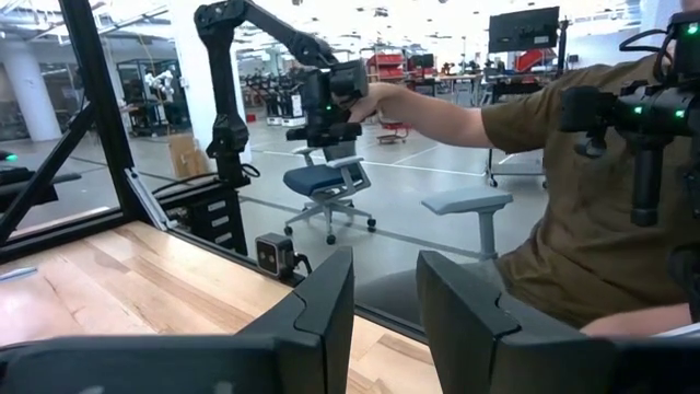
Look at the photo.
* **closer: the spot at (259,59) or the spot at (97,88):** the spot at (97,88)
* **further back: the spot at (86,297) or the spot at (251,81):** the spot at (251,81)
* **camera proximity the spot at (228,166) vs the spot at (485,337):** the spot at (485,337)
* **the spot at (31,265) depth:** 579 mm
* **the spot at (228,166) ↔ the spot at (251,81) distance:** 4078 mm
